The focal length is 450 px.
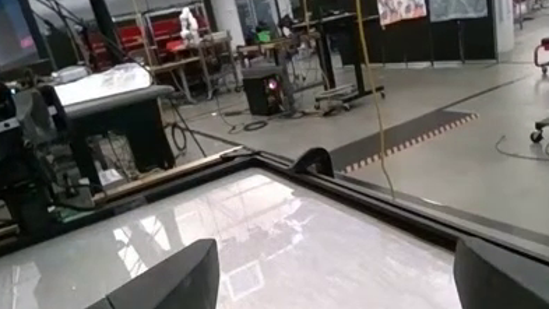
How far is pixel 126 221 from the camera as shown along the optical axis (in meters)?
0.71

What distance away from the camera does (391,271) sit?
0.41 meters

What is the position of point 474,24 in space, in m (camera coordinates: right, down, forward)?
(2.562, -1.658, 5.799)

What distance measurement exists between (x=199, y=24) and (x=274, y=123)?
64.62 inches

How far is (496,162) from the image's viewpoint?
2820mm

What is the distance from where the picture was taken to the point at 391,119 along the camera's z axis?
434.0 cm

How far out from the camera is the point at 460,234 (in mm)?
421

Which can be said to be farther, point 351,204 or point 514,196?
point 514,196

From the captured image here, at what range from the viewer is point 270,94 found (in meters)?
5.54

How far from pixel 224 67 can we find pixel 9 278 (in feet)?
17.87

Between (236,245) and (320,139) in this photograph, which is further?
(320,139)

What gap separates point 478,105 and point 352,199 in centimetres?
404.3

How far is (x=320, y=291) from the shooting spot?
1.331 ft

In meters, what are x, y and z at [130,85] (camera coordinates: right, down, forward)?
(-0.373, -0.176, 1.213)

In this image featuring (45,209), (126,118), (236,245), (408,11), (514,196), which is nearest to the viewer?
(236,245)

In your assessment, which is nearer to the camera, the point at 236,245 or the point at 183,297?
the point at 183,297

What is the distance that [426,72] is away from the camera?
19.829 feet

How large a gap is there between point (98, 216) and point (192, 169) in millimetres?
189

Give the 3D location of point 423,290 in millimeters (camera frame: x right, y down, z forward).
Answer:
(127, 115, 372)

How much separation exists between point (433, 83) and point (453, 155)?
253.8cm

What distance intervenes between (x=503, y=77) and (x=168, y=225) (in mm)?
5138

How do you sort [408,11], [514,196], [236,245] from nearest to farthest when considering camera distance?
[236,245] < [514,196] < [408,11]

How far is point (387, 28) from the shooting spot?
21.977 feet
